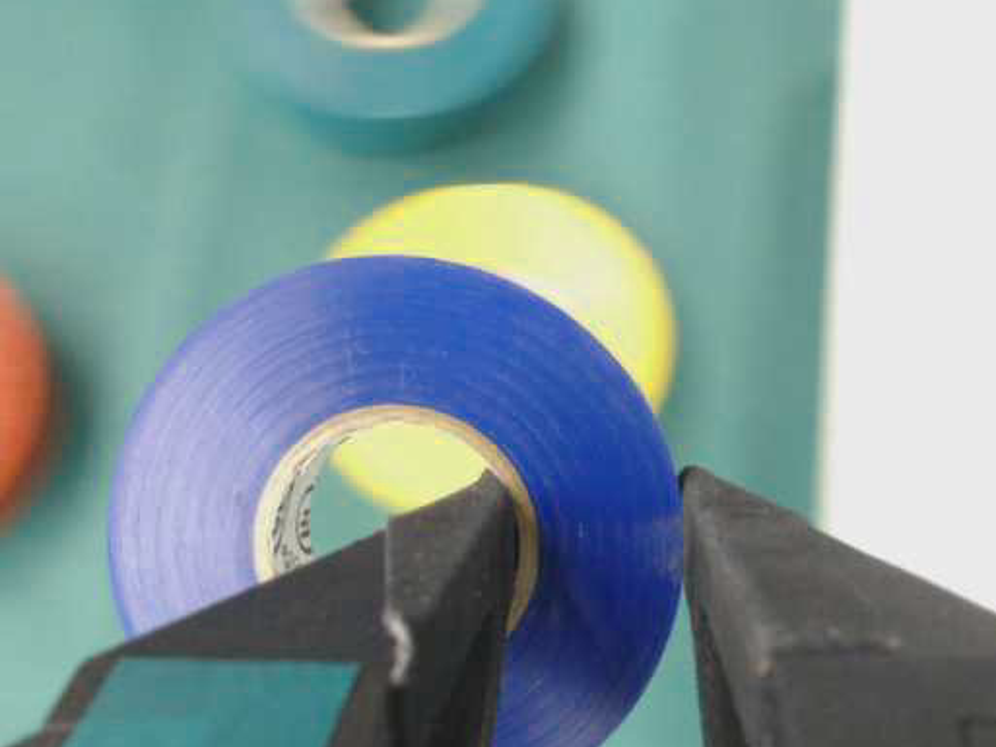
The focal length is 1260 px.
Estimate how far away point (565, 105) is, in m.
0.31
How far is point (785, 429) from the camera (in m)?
0.29
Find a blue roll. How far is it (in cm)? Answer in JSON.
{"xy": [480, 28], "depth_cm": 28.8}
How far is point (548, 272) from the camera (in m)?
0.28
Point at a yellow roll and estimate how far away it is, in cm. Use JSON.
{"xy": [532, 235], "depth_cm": 27.6}
